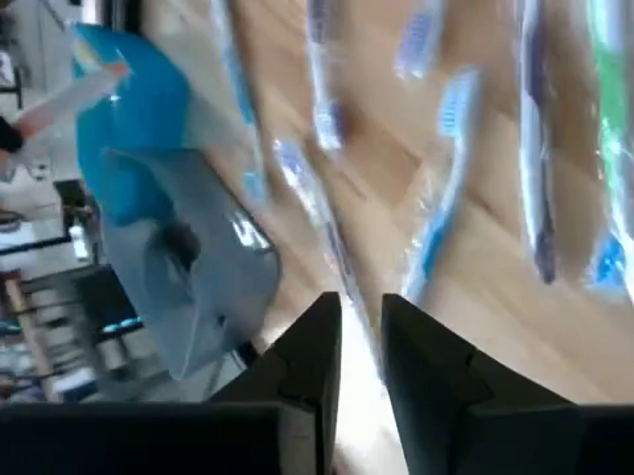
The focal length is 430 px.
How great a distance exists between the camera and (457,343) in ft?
0.242

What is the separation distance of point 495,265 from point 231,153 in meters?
0.261

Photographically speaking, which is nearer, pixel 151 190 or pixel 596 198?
pixel 596 198

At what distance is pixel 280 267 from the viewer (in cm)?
36.6

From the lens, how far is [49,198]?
147.07 inches

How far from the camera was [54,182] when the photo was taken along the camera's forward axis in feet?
12.493

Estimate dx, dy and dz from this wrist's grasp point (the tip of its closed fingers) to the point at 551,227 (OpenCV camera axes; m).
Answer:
(0.090, -0.024, 0.077)

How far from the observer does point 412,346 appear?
0.080 metres

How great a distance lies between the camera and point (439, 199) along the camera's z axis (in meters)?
0.234

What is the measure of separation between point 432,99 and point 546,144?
0.220ft

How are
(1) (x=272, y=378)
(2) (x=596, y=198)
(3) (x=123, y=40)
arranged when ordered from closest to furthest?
1. (1) (x=272, y=378)
2. (2) (x=596, y=198)
3. (3) (x=123, y=40)

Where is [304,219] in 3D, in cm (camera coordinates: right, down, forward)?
(-0.9, -1.4, 33.3)

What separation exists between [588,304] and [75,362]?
11.907 feet

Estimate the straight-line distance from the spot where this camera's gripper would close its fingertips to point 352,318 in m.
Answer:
0.209

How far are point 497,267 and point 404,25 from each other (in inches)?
5.41

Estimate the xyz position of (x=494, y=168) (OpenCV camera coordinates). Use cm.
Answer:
(8.7, -3.4, 20.6)

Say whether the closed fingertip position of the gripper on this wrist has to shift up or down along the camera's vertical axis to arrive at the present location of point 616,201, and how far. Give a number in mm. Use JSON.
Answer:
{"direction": "up", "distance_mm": 33}

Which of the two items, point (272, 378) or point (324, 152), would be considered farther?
point (324, 152)

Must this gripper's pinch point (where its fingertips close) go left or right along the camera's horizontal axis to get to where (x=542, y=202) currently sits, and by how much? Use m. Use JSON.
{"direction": "right", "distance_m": 0.085}

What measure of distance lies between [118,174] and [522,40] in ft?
1.277

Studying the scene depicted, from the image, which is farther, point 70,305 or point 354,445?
point 70,305

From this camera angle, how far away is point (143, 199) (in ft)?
1.539

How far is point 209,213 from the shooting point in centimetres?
36.8

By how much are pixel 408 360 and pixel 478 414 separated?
0.095ft

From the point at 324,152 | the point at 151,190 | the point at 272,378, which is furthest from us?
the point at 151,190

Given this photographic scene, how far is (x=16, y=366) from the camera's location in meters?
3.036

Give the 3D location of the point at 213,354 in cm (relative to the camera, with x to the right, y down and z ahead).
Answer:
(-9.2, 10.4, 38.3)
